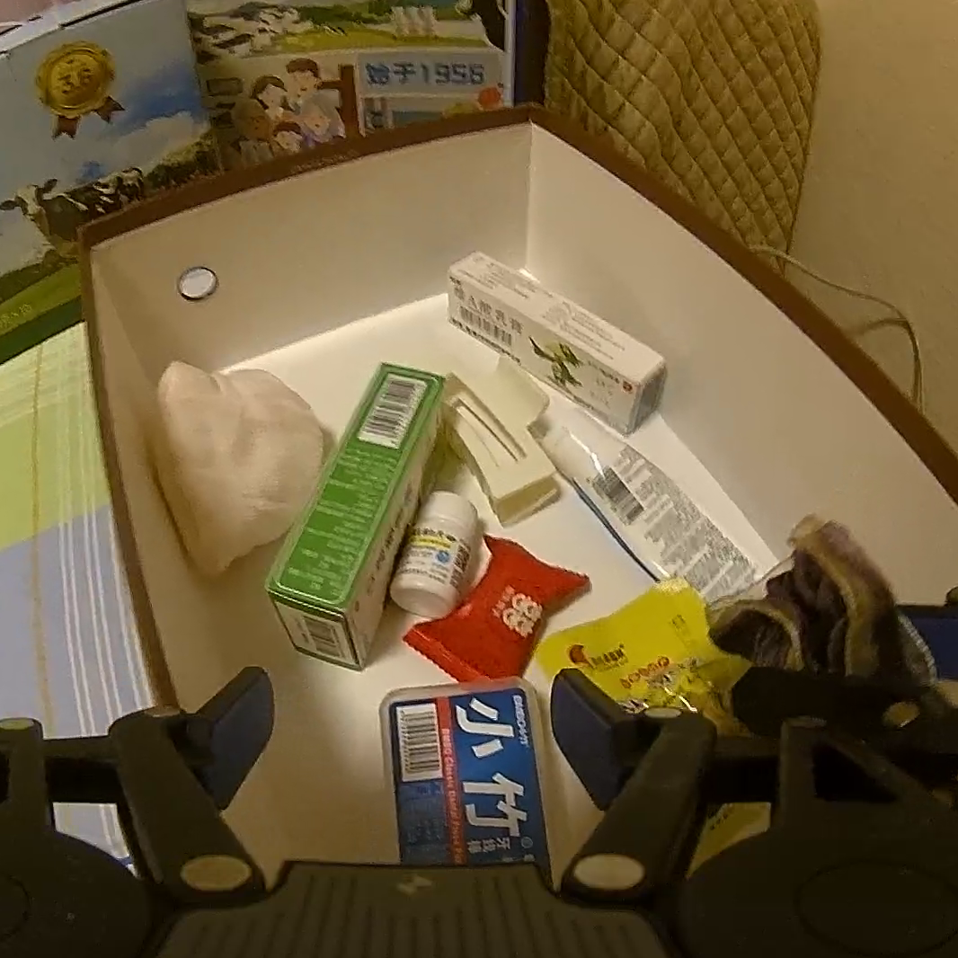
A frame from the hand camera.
Q1. Which direction, left or right, must x grow across the image so that the yellow packet @ (638, 657) gets a larger x than the red sachet @ (492, 614)?
A1. Right.

Q2. Would lifting the tube straight up in the picture leave it on the left side of the image?
A2. No.

Q3. To bring the yellow packet @ (638, 657) toward the white bottle @ (436, 558), should the gripper drag it leftward in the image?
A3. Yes.

